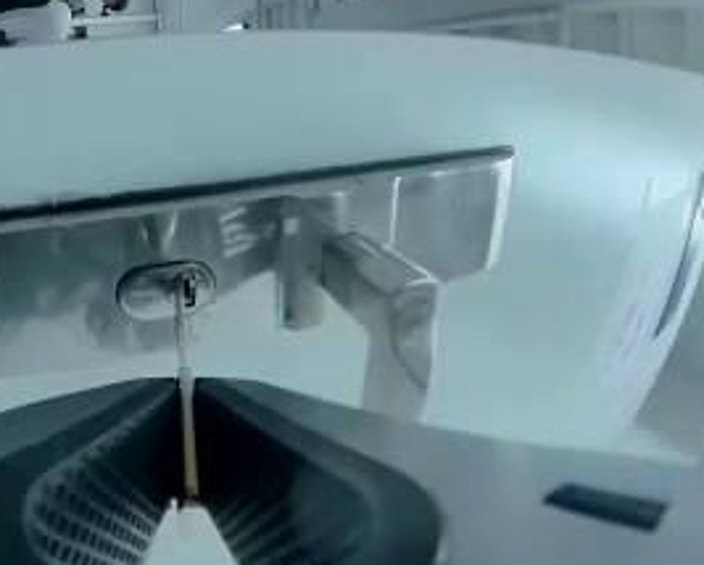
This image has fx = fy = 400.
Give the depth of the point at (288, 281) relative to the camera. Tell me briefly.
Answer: About 183 millimetres.
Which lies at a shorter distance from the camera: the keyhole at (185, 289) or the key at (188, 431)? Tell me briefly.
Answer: It's the key.
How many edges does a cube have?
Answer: Twelve edges
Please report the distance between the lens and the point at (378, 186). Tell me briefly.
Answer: It's 190 millimetres away.
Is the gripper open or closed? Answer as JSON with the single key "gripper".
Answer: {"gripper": "closed"}
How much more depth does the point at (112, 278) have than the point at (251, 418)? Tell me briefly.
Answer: Roughly 47 millimetres.
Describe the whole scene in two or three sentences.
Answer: A pale door or panel fills most of the view, with a shiny metal plate that carries a handle and an oval lock. At the bottom, dark ribbed gripper fingers come together around a thin, key-like piece that reaches up to the lock. The picture has a cool blue-green tint.
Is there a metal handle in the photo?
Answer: Yes, there is a metal handle in the photo.
